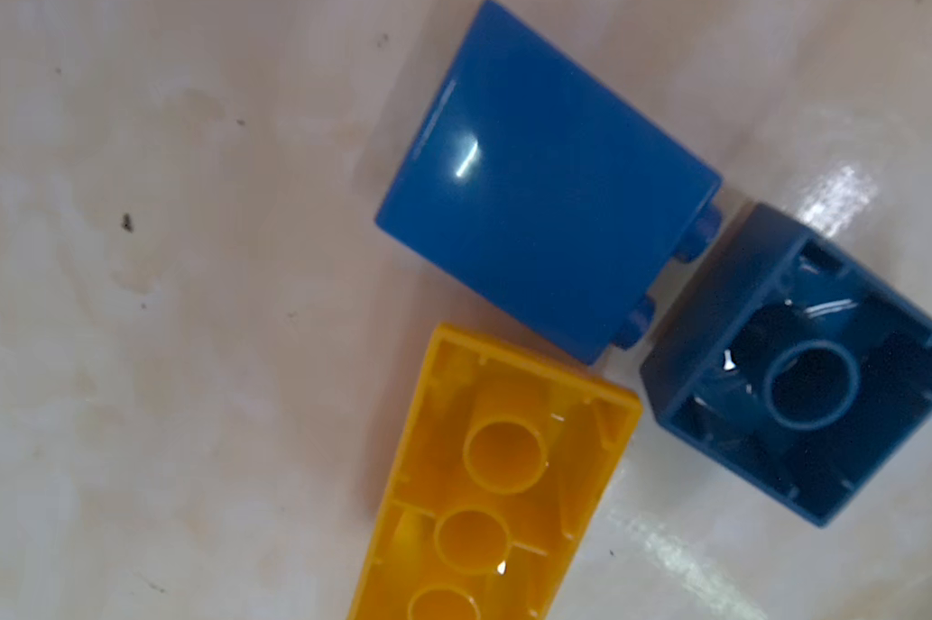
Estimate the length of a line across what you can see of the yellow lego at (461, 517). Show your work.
Physical span ≈ 3.1 cm
Edges: (385, 492), (573, 554)
Span in the image = √((573 - 385)² + (554 - 492)²) = 198 px
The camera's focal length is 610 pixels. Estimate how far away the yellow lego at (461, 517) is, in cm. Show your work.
Depth = focal length · physical span / span in the image = 610 · 3.1 / 198 = 9.6 cm
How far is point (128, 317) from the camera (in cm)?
11.0
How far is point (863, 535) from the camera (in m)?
0.121
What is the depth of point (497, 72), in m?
0.079
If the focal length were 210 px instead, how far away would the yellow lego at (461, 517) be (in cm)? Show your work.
Depth = focal length · physical span / span in the image = 210 · 3.1 / 198 = 3.3 cm
